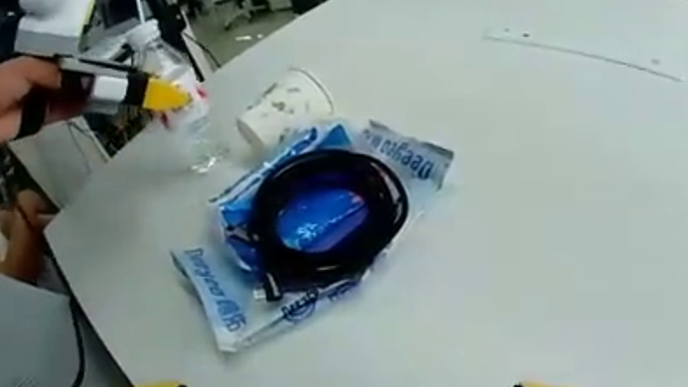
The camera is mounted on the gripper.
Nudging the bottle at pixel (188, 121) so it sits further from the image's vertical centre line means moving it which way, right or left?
left
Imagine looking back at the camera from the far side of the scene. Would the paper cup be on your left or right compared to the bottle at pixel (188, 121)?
left
